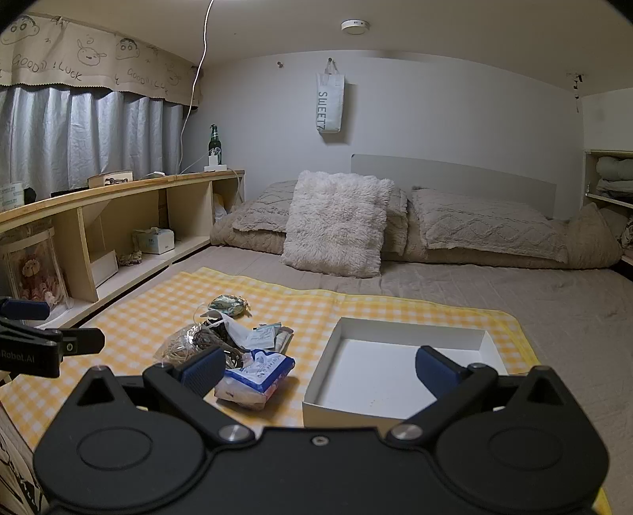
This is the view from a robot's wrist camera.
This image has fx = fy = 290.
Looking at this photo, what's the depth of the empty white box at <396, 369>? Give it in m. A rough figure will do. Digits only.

0.51

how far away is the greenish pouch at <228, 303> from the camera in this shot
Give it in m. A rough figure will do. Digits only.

0.67

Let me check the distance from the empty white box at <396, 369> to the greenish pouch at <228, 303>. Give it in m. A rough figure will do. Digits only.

0.41

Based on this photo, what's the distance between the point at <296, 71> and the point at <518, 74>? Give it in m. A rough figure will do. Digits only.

1.19

